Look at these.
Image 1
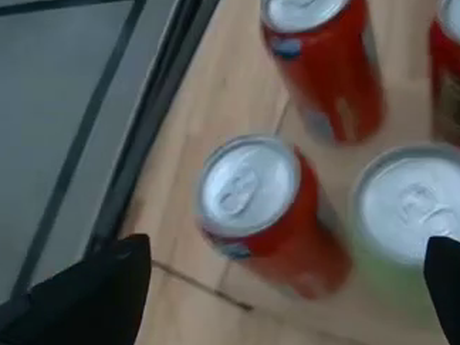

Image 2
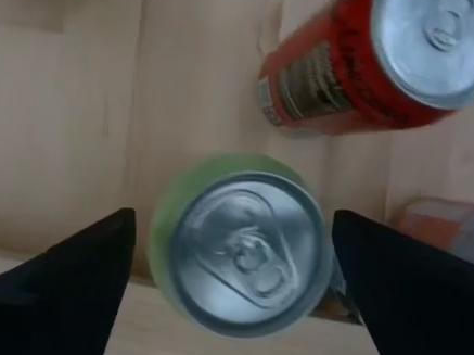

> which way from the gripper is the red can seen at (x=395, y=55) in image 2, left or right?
right
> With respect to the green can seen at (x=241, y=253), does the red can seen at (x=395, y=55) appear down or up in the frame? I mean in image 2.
up
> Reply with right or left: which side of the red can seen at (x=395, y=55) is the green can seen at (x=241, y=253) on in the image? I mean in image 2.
left
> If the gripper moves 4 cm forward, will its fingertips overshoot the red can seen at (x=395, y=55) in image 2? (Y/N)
Y
